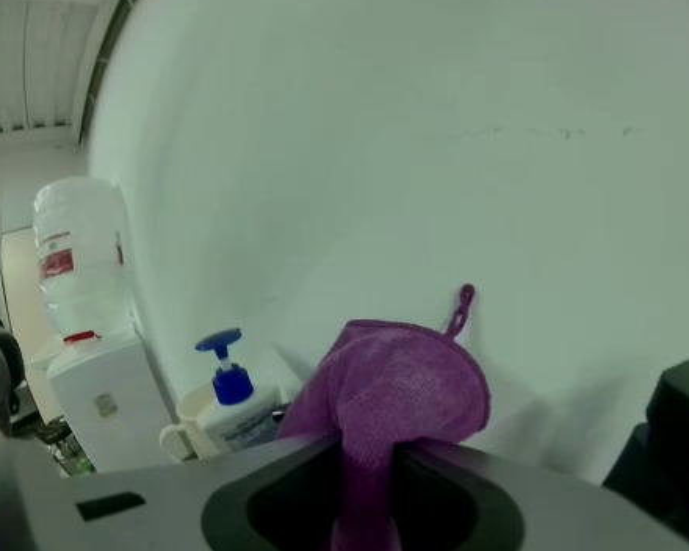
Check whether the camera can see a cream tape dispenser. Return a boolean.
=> false
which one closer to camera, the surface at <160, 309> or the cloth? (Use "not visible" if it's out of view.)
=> the cloth
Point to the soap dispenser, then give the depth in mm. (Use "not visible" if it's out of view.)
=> <230, 395>, 166 millimeters
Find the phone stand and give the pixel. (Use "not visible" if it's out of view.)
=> not visible
